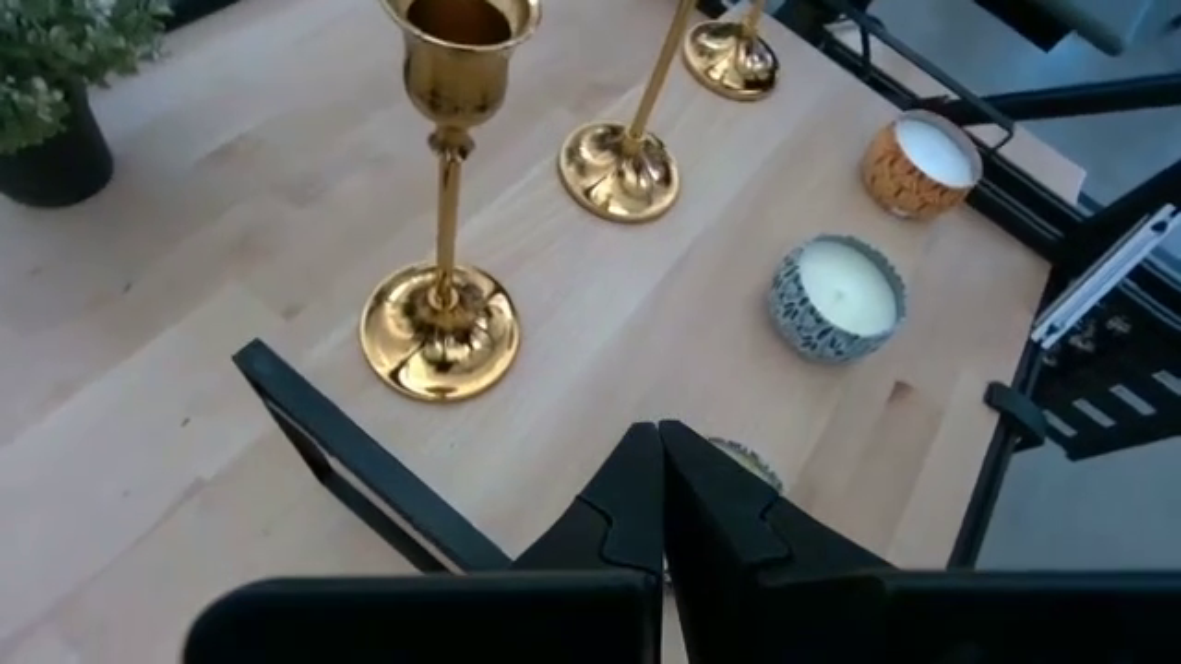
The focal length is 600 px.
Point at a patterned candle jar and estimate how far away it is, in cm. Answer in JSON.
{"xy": [838, 288], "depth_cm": 29.0}
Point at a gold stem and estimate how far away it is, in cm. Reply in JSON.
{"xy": [637, 128], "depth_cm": 29.9}
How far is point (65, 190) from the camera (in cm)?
38.3
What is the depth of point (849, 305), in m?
0.29
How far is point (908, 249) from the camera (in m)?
0.36
